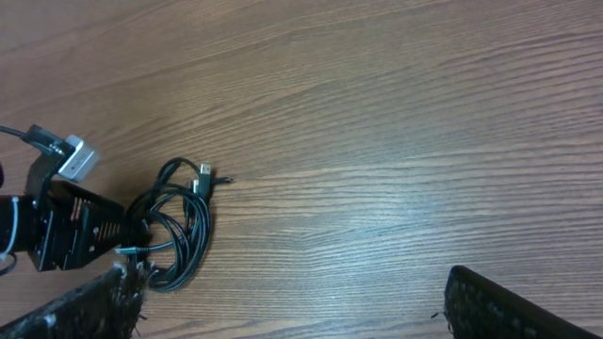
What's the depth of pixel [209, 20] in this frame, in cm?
51.5 centimeters

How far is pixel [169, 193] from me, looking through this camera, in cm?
40.4 centimeters

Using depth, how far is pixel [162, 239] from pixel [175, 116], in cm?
18.4 centimeters

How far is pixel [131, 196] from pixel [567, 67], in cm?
56.0 centimeters

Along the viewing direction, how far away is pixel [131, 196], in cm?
43.6 centimeters

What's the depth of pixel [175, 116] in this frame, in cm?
46.3 centimeters

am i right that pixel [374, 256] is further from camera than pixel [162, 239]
No

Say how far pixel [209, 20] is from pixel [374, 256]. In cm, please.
45.8 centimeters

